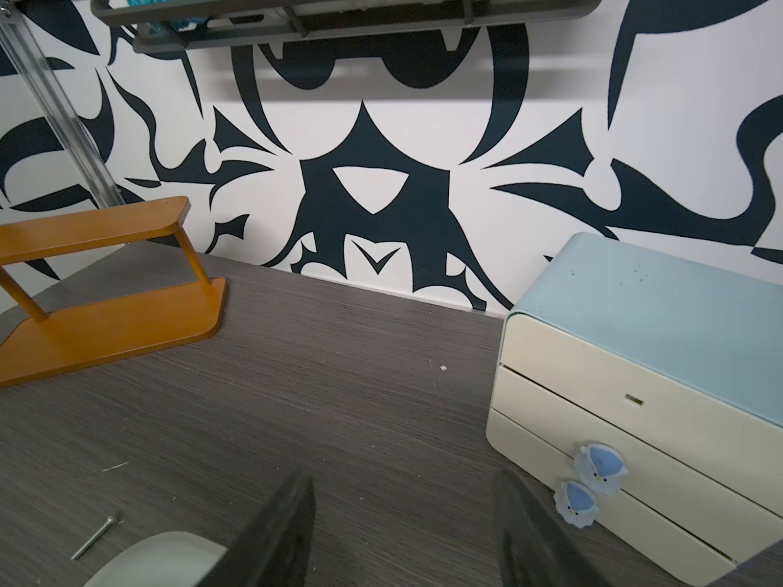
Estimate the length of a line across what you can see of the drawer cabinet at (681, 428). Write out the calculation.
True size ≈ 20.8 cm
Opposite edges: (646, 558), (724, 271)
Size in pixels = √((724 − 646)² + (558 − 271)²) = 297 px
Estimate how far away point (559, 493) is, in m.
0.27
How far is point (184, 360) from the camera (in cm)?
42.0
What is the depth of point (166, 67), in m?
0.48
